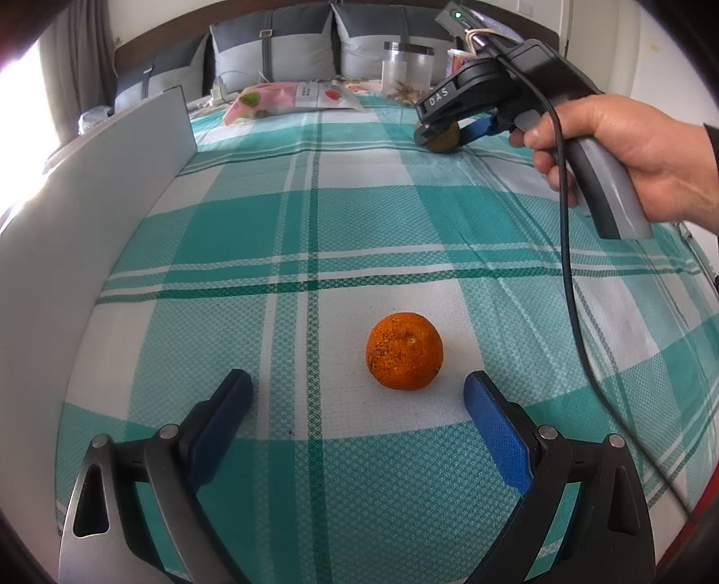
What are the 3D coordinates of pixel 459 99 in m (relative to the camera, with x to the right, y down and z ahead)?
(0.068, -0.132, 0.140)

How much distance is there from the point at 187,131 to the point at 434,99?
0.288 m

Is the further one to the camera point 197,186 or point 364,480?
point 197,186

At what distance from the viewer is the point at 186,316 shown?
135 millimetres

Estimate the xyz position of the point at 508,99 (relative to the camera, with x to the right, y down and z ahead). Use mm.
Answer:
(98, -129, 126)

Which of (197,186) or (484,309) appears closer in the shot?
(484,309)

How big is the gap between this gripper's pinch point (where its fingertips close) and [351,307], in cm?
3.1

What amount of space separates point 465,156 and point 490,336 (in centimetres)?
21.8

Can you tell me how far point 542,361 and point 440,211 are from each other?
124 mm

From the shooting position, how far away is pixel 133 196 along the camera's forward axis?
178 millimetres

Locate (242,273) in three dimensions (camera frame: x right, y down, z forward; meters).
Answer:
(-0.067, -0.014, 0.153)

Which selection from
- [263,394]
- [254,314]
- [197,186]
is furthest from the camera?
[197,186]

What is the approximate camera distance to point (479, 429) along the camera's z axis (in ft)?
0.295

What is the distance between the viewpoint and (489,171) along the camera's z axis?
23.6 centimetres

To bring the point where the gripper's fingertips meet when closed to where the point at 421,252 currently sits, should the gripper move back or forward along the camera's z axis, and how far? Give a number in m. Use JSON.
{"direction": "forward", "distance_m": 0.032}

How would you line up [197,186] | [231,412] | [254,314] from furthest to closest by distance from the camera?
[197,186] → [254,314] → [231,412]

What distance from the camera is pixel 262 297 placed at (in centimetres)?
14.4

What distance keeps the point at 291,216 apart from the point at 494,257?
5.47 inches

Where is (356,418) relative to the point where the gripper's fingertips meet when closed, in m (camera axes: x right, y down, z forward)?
(0.000, 0.015, -0.024)

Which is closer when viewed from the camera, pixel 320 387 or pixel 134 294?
pixel 320 387

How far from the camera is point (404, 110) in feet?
1.178

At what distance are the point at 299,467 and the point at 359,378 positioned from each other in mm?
47

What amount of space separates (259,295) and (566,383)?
0.171m

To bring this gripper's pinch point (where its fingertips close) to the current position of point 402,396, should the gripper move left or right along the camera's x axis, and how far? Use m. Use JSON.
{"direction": "right", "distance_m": 0.020}

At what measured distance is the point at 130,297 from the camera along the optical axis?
14.2 cm

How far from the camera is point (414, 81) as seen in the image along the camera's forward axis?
351mm

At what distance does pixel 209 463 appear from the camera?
0.063 meters
